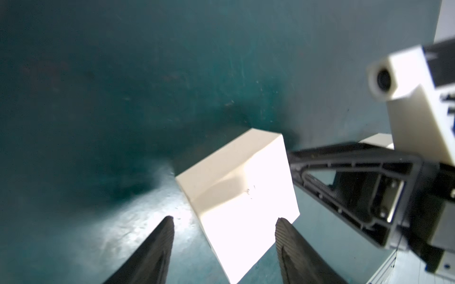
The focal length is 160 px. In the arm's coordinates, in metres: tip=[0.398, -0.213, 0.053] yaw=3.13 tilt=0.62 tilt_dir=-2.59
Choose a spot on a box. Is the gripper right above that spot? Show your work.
Box: at (241, 187)
Going straight down, the gripper lands at: (222, 224)
Offset right in the image: about 0.015 m
Offset up in the image: about 0.018 m
Image right, in the arm's axes = (cos(yaw), sin(yaw)) = (cos(3.13), sin(3.13)) = (-1.000, 0.012)
Image up, in the arm's axes = (-sin(yaw), cos(yaw)) = (-0.012, -1.000)
Move = offset right * image right + offset up * image up = 0.015 * (-1.000, 0.012) + 0.018 * (-0.012, -1.000) = (-0.015, -0.018) m
New position = tip + move = (0.398, -0.213) + (-0.015, -0.018) = (0.383, -0.231) m
Length of the move = sqrt((-0.015)^2 + (-0.018)^2) = 0.023 m
Lined up (within 0.02 m)? 0.023 >= 0.02, so no
